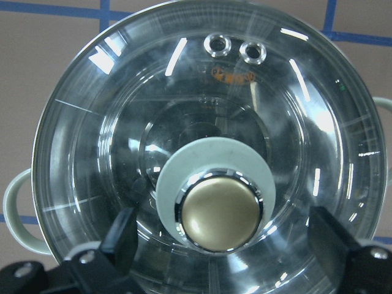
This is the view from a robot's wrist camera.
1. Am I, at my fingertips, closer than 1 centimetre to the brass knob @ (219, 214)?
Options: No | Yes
No
